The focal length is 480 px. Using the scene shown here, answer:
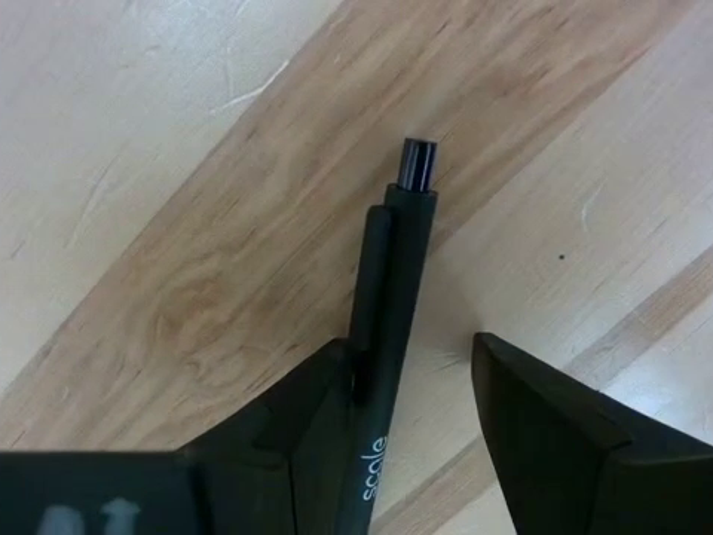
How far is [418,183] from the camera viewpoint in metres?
0.086

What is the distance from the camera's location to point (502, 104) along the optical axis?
0.087 m

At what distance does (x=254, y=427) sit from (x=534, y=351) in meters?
0.066

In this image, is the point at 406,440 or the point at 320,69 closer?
the point at 320,69

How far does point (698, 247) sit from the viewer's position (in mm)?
97

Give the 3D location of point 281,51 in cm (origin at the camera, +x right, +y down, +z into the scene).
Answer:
(-1.3, -3.7, 8.3)

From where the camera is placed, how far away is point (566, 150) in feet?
0.295

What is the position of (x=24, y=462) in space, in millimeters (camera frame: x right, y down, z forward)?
(-24, 14, 35)

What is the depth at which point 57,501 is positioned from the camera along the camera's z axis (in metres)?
0.036

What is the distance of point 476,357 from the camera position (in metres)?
0.101

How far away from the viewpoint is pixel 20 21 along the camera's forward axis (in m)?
0.080

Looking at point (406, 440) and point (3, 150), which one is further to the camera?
point (406, 440)

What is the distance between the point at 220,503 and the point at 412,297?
0.061 metres

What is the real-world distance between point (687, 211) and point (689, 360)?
0.035 m

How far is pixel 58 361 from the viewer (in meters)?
0.102

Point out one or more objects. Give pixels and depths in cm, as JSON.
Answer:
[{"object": "lone pen", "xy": [388, 312], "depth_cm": 9.3}]

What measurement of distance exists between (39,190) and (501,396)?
0.093 meters
